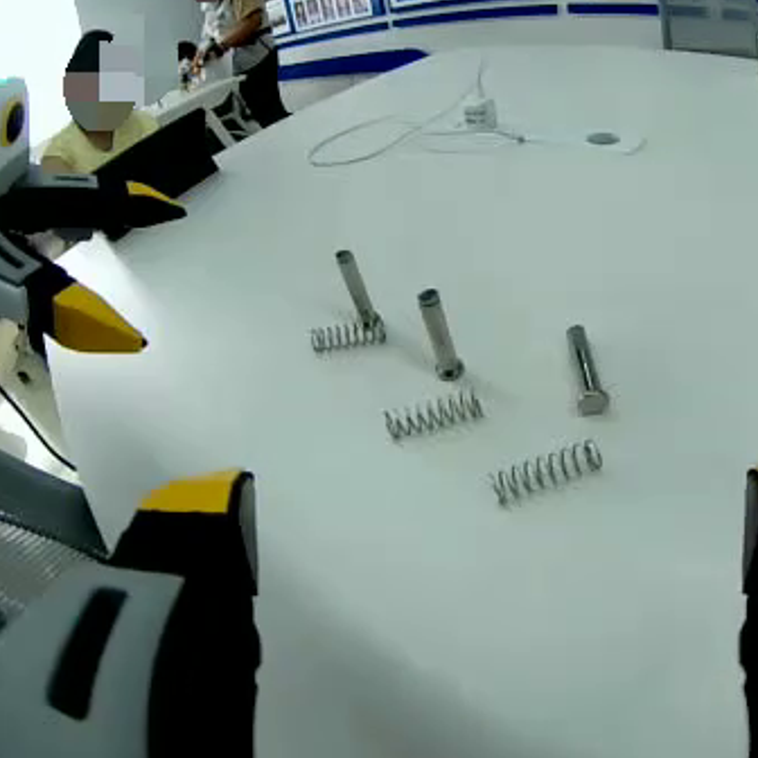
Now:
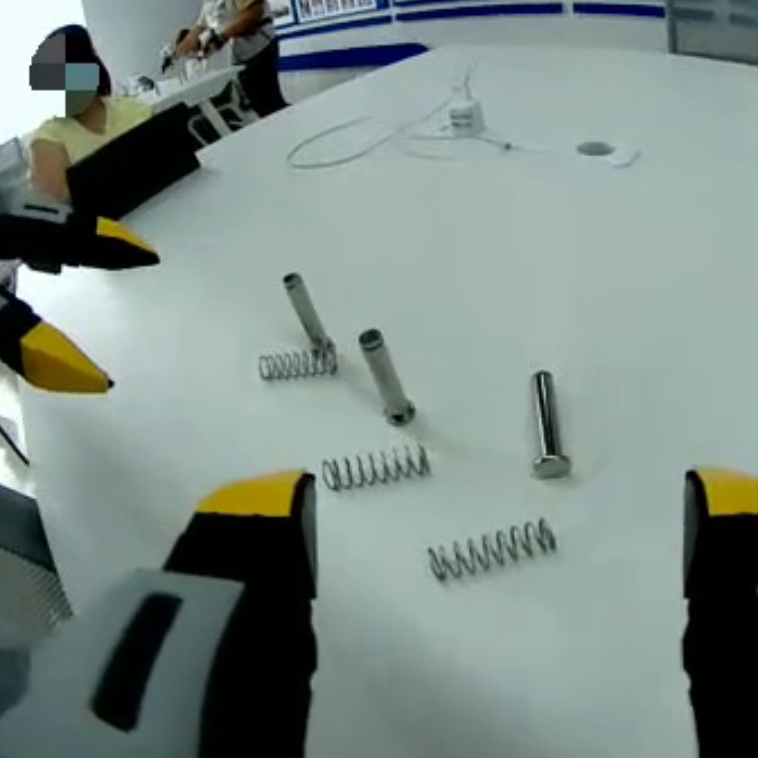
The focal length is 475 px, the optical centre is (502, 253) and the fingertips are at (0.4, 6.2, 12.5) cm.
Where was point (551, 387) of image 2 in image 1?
[585, 338]
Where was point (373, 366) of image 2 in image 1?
[429, 324]
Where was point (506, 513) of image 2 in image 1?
[556, 441]
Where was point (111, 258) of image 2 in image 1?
[145, 217]
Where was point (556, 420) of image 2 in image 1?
[592, 364]
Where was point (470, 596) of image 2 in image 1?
[527, 513]
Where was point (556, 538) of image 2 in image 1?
[601, 458]
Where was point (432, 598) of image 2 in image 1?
[493, 517]
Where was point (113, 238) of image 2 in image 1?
[146, 196]
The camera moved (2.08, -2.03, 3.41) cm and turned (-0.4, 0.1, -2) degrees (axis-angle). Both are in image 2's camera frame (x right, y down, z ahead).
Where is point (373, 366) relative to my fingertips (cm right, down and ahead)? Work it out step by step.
In image 1: (429, 324)
Lens distortion: too large to triangulate
Depth by eye ≈ 21.2 cm
Right of the camera ≈ -6.0 cm
Down from the camera ≈ 5.3 cm
From the fingertips = (right, down, depth) - fingertips = (-6.0, 5.3, 21.2) - (0.4, 6.2, 12.5) = (-6.4, -0.9, 8.7) cm
Would closing now pinch that exact spot? no
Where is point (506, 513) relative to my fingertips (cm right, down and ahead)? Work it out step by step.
In image 1: (556, 441)
Lens distortion: too large to triangulate
Depth by eye ≈ 18.7 cm
Right of the camera ≈ 0.2 cm
Down from the camera ≈ 11.4 cm
From the fingertips = (right, down, depth) - fingertips = (0.2, 11.4, 18.7) - (0.4, 6.2, 12.5) = (-0.2, 5.2, 6.2) cm
Would closing now pinch that exact spot? no
